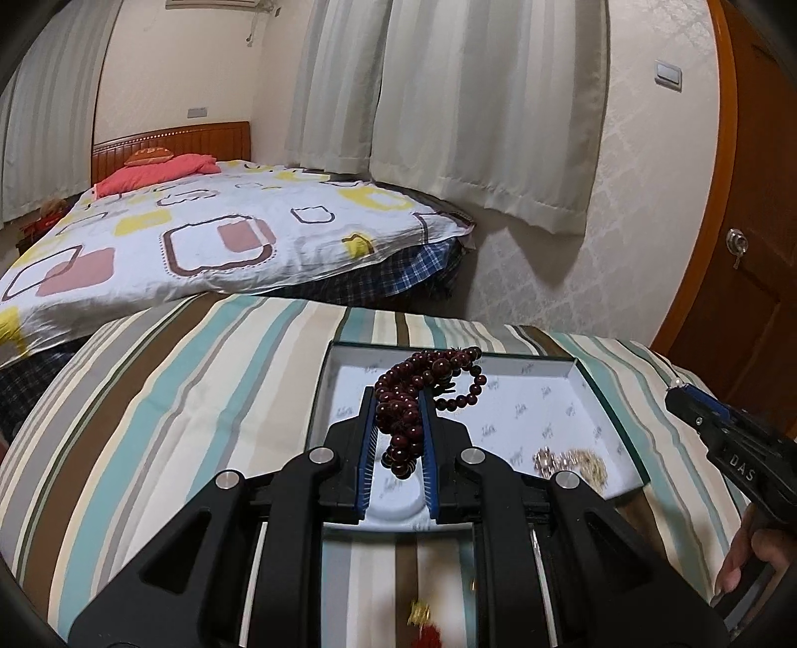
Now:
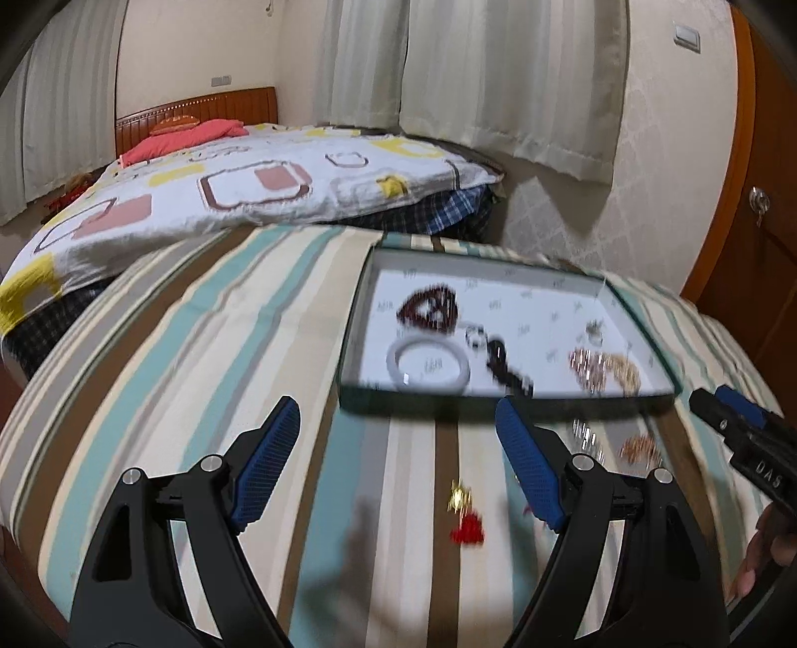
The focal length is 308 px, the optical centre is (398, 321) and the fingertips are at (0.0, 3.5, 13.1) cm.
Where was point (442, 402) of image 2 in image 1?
[400, 534]
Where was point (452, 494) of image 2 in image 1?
[411, 611]
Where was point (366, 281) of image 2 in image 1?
[326, 381]
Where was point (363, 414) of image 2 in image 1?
[324, 538]
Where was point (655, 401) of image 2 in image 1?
[623, 495]
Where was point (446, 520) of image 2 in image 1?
[407, 632]
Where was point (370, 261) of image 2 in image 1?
[329, 357]
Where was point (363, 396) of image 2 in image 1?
[324, 529]
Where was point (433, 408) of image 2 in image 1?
[393, 536]
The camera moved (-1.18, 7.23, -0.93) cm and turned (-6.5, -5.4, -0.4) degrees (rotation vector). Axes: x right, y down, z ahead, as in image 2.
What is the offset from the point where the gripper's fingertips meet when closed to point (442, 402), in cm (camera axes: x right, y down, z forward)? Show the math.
In image 1: (400, 534)
Lens distortion: too large to triangulate
Depth by eye ≈ 20.1 cm
Right of the camera = (x - centre x) * depth / focal length = (442 - 398) * 20.1 / 308 = 2.9 cm
Down from the camera = (y - centre y) * depth / focal length = (402 - 321) * 20.1 / 308 = 5.3 cm
Offset = (right, down, depth) - fingertips = (2.9, 5.3, 20.1) - (0.0, 3.5, 13.1) = (2.9, 1.8, 7.0) cm
Between the fingers? no
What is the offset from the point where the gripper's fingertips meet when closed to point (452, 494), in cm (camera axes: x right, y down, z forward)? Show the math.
In image 1: (411, 611)
Lens distortion: too large to triangulate
Depth by eye ≈ 17.2 cm
Right of the camera ≈ 3.4 cm
Down from the camera ≈ 11.0 cm
Offset = (right, down, depth) - fingertips = (3.4, 11.0, 17.2) - (0.0, 3.5, 13.1) = (3.4, 7.5, 4.1) cm
Between the fingers? no
